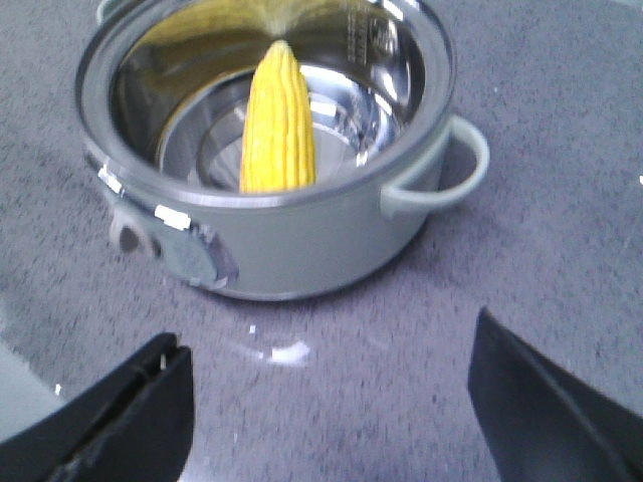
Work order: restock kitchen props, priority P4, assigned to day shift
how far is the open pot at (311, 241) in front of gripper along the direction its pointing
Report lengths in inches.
6.4 inches forward.

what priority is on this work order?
The priority is P4.

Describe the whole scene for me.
An open grey pot with a shiny metal interior sits on a dark, speckled surface, with a yellow corn cob-like item inside it. Two dark gripper fingers reach in from the bottom corners, and a plain light grey area shows at the lower left.

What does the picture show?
A robot gripper's view of a grey pot holding a yellow, corn-like item on a dark speckled surface.

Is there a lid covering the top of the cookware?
No, the top is uncovered.

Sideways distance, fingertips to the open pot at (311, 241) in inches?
Approximately 0.3 inches left.

